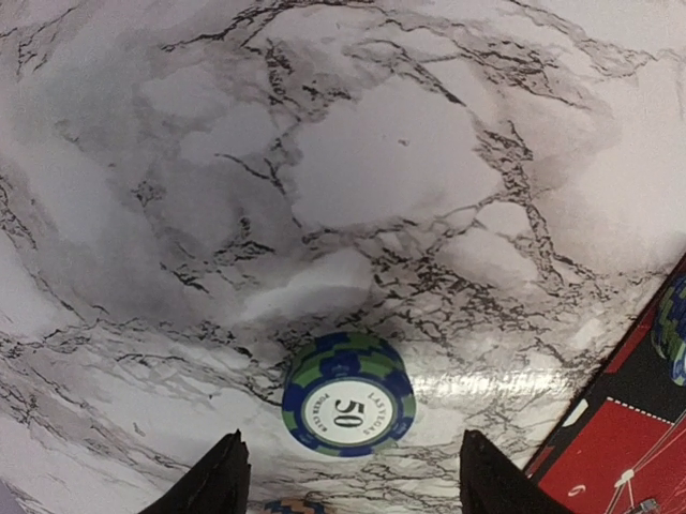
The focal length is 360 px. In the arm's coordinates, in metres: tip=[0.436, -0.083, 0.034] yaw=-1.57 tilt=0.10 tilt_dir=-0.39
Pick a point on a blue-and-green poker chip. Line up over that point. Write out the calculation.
Blue-and-green poker chip: at (348, 395)
Where the gripper would land: (351, 428)
Error right in the picture ≈ -0.001 m
Error up in the picture ≈ 0.013 m
Picture right, in the arm's axes = (cos(yaw), sin(yaw)) = (cos(-1.57), sin(-1.57)) = (0.001, -1.000)
Picture up, in the arm's axes = (-sin(yaw), cos(yaw)) = (1.000, 0.001)
Move = error right × picture right + error up × picture up = -0.001 × (0.001, -1.000) + 0.013 × (1.000, 0.001) = (0.013, 0.001) m
Target = tip + move = (0.436, -0.083) + (0.013, 0.001) = (0.449, -0.082) m
Length of the move = √(0.013² + 0.001²) = 0.013 m
Lined up before moving (within 0.02 m)? 0.013 < 0.02, so yes
